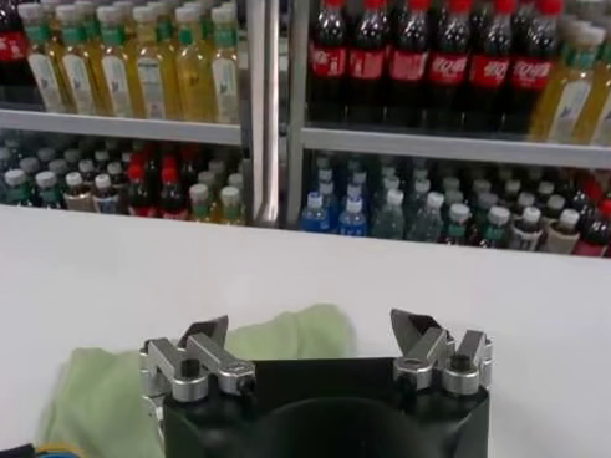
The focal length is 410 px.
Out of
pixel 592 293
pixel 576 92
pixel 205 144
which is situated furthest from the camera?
pixel 205 144

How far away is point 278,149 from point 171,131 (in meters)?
0.217

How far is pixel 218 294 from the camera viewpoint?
287mm

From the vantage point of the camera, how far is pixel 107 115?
822 mm

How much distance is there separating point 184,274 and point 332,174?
0.733 m

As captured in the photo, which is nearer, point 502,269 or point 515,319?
point 515,319

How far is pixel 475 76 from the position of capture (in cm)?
71.9

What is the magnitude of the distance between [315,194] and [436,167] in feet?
1.017

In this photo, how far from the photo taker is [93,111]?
32.05 inches

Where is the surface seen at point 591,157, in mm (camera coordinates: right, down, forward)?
(515, -129, 742)

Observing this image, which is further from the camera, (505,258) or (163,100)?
(163,100)

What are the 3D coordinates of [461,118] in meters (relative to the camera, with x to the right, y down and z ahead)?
(0.288, -0.204, 0.767)

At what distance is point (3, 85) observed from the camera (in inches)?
32.41

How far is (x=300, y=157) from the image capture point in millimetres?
788

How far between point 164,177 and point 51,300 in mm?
628

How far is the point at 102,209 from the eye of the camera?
2.924 ft

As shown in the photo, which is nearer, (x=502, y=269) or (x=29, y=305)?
(x=29, y=305)

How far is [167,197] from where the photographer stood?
0.884 metres

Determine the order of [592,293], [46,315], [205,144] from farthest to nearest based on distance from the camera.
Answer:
[205,144] > [592,293] > [46,315]

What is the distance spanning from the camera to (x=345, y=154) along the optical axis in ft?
3.370

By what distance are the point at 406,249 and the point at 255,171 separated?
422mm

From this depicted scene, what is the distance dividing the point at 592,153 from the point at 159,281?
78.3cm

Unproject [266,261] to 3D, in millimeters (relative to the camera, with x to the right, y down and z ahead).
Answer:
(-30, 25, 319)
